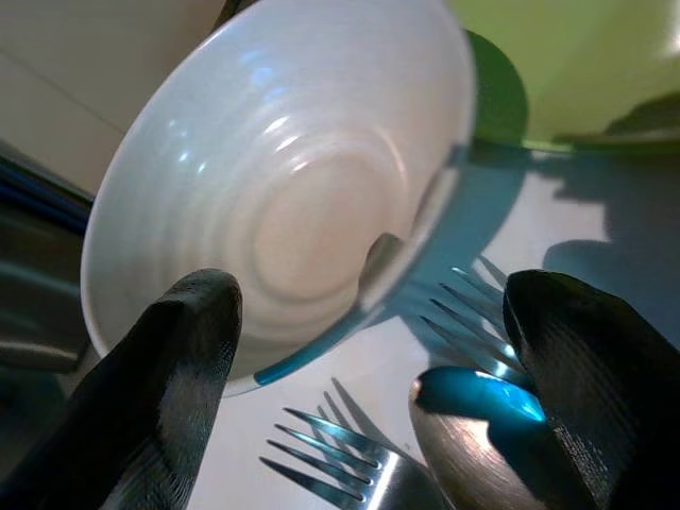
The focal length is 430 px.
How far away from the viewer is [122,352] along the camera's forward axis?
0.068 m

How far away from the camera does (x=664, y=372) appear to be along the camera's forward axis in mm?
62

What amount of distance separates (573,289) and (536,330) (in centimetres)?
1.1

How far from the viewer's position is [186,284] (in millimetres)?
94

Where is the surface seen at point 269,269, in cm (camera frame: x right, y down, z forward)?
(-2.9, 0.8, 17.8)

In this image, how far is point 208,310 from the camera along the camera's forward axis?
0.083 metres

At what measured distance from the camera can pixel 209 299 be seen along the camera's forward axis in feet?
0.284

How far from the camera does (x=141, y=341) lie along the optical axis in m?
0.069

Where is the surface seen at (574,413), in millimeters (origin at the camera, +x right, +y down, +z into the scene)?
(41, 29, 75)

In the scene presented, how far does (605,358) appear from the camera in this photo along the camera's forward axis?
0.221ft

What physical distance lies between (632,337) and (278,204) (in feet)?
0.471

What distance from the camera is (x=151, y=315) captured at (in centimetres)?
7.7

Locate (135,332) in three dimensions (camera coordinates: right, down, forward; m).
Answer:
(-0.035, 0.014, 0.073)

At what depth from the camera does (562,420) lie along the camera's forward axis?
0.263ft
